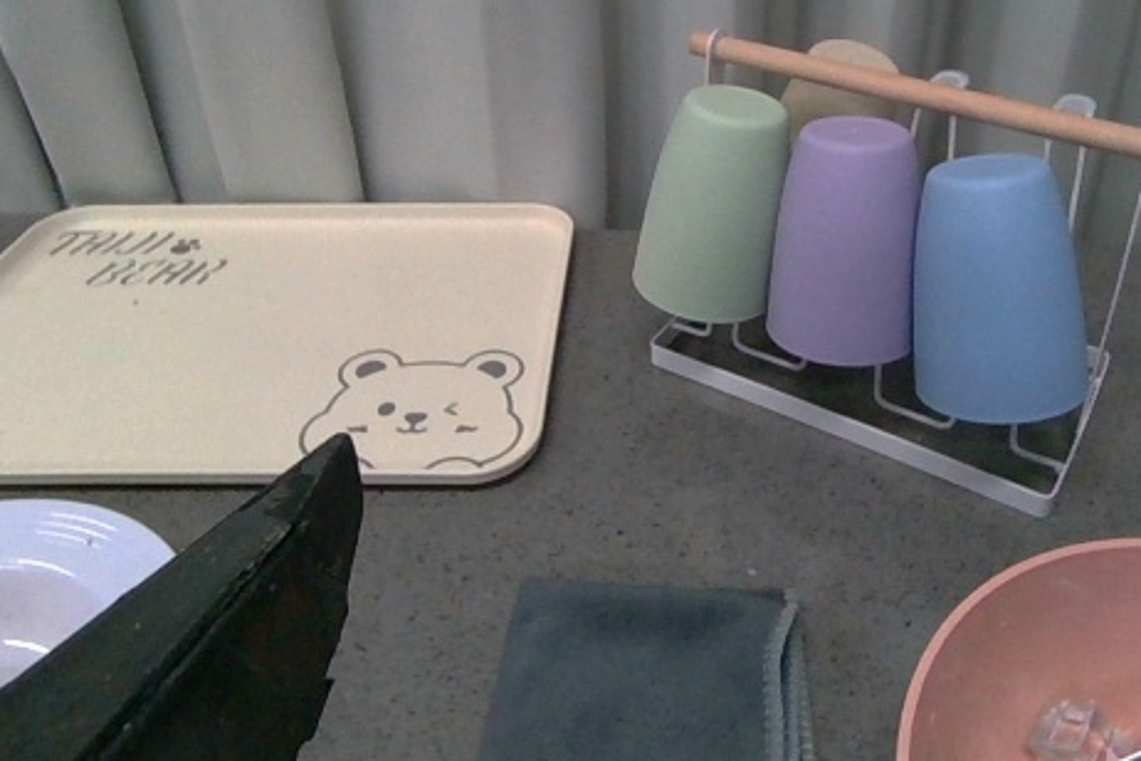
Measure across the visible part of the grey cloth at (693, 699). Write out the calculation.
True span ~ 12.0 cm
Endpoints: (492, 699), (806, 699)
Apparent span = 806 - 492 = 314 px
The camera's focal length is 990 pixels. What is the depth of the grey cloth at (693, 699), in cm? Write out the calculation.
Depth = focal length * true span / apparent span = 990 * 12.0 / 314 = 37.8 cm
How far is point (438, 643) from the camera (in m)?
0.411
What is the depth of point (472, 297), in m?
0.625
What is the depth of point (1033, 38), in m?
0.647
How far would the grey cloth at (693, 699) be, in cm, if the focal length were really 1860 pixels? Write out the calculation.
Depth = focal length * true span / apparent span = 1860 * 12.0 / 314 = 71.1 cm
